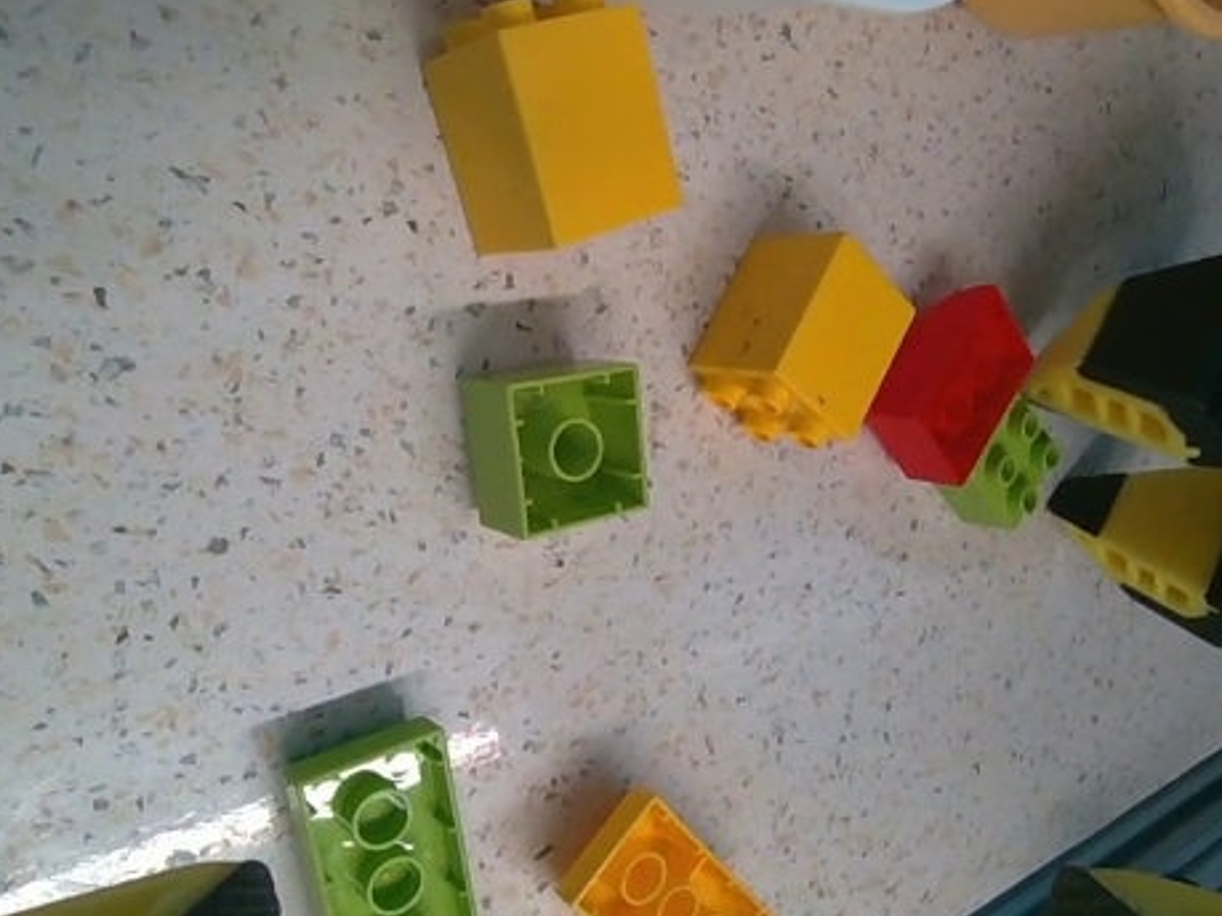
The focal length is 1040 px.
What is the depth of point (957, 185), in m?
0.303
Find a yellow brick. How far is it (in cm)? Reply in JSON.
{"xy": [544, 94], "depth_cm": 18.4}
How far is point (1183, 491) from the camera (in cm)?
33.9
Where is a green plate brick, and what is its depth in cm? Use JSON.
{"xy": [371, 800], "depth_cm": 20.9}
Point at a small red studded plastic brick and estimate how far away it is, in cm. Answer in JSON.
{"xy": [962, 360], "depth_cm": 28.0}
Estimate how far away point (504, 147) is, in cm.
19.1
